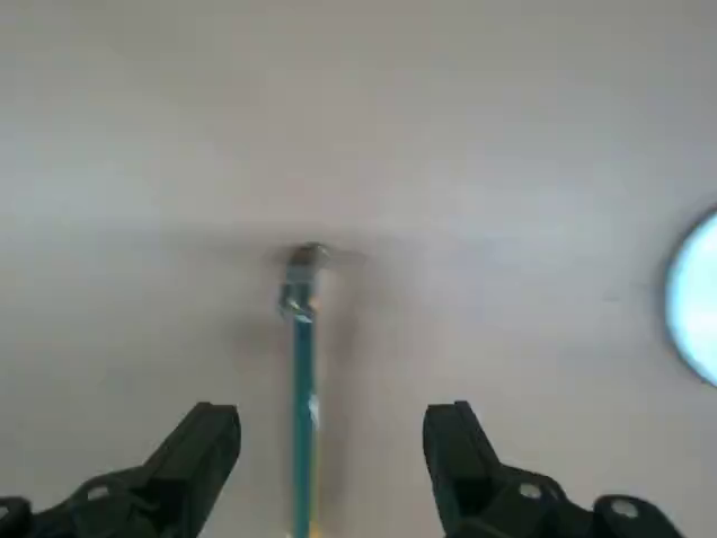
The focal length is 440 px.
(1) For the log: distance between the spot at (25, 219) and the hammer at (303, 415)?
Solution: 0.318 m.
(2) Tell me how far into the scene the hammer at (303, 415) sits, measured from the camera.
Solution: 0.397 m.
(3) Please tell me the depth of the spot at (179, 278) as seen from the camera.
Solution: 0.405 m.
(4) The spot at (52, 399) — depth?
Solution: 0.418 m.
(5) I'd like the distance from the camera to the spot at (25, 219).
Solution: 0.407 m.
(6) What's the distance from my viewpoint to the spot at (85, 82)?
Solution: 0.396 m.
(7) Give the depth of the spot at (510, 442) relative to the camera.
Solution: 0.403 m.
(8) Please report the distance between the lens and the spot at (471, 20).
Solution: 0.379 m.
